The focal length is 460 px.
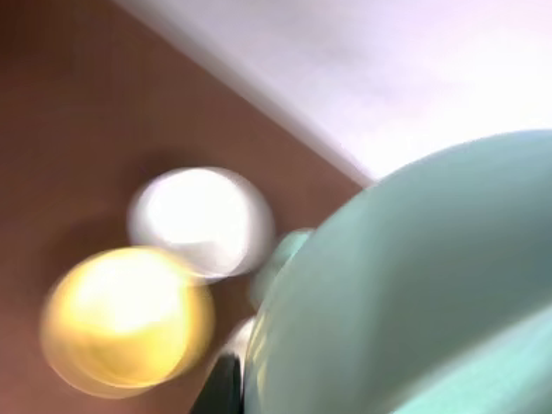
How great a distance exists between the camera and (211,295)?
483 mm

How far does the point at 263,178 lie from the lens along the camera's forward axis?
59.4 cm

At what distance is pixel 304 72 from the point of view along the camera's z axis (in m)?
0.602

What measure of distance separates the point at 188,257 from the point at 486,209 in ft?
1.446

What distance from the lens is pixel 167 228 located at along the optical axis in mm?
493

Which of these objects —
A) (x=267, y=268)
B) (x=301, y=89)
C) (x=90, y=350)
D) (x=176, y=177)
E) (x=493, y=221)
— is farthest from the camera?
(x=301, y=89)

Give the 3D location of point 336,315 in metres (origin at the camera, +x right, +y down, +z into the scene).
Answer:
(0.009, 0.016, 0.070)

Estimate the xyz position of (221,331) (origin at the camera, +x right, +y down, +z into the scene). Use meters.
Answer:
(-0.057, 0.129, 0.468)

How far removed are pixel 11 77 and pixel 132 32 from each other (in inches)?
7.04

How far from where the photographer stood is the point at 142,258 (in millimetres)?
417

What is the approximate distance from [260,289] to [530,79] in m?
0.370

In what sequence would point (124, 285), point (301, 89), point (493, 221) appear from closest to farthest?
point (493, 221), point (124, 285), point (301, 89)

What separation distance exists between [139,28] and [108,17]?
0.138ft

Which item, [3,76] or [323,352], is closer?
[323,352]

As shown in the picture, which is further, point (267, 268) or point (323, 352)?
point (267, 268)

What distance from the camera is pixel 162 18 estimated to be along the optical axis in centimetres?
63.6

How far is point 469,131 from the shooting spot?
56.4 cm

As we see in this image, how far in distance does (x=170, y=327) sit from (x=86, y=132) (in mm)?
246

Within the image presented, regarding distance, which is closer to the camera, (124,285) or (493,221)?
(493,221)

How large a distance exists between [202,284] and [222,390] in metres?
0.419

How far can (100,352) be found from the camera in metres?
0.401

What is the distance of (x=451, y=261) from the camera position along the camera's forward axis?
6.3 centimetres

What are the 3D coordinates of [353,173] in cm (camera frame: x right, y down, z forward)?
(11.2, -4.9, 67.4)
